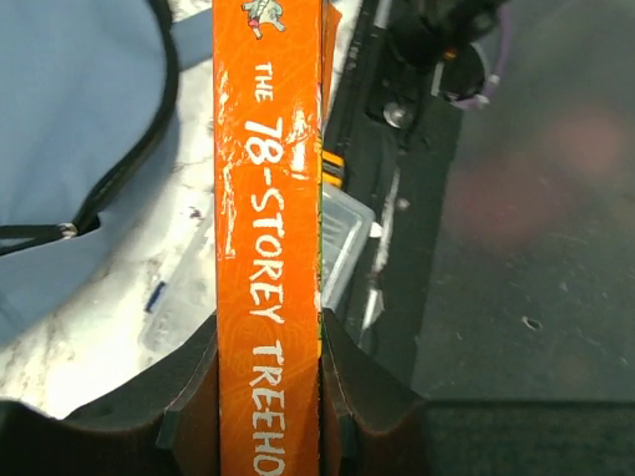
<question>What's the camera depth reading for point (x=445, y=138)? (in metres) Leave out the unit.</question>
<answer>0.552</answer>
<question>What's the camera depth reading for point (x=56, y=390)? (in metres) Leave out the unit.</question>
<answer>0.371</answer>
<question>What's the camera depth reading for point (x=159, y=105)? (in metres) Leave out the unit.</question>
<answer>0.306</answer>
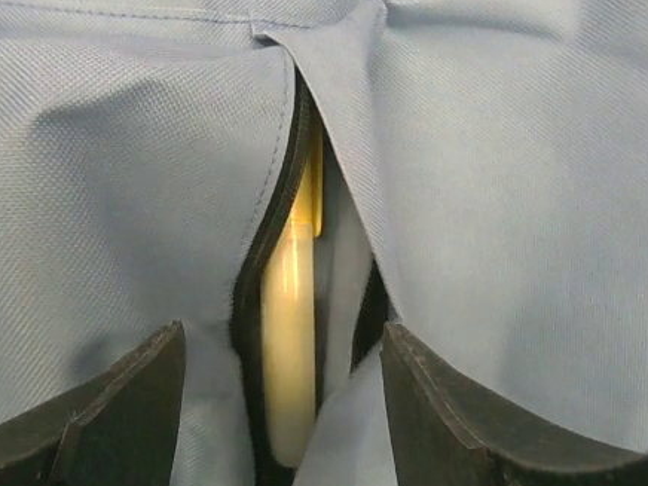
<question>What's the camera depth reading for point (x=176, y=352)? (in metres) Leave out the unit.</question>
<answer>0.131</answer>
<question>What's the camera depth reading for point (x=66, y=199)? (in metres) Leave out the unit.</question>
<answer>0.137</answer>
<question>What's the camera depth reading for point (x=36, y=350)? (in metres) Leave out the unit.</question>
<answer>0.140</answer>
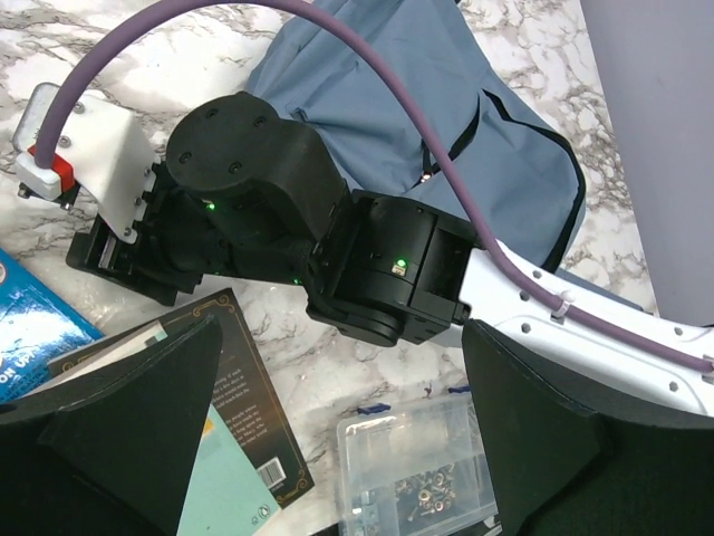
<question>What's the camera depth reading for point (x=697, y=362)? (in metres) Leave out the unit.</question>
<answer>0.245</answer>
<question>What's the camera depth reading for point (x=153, y=326)? (in metres) Leave out the unit.</question>
<answer>0.325</answer>
<question>What's the camera depth reading for point (x=327, y=217)? (in metres) Leave out the unit.</question>
<answer>0.233</answer>
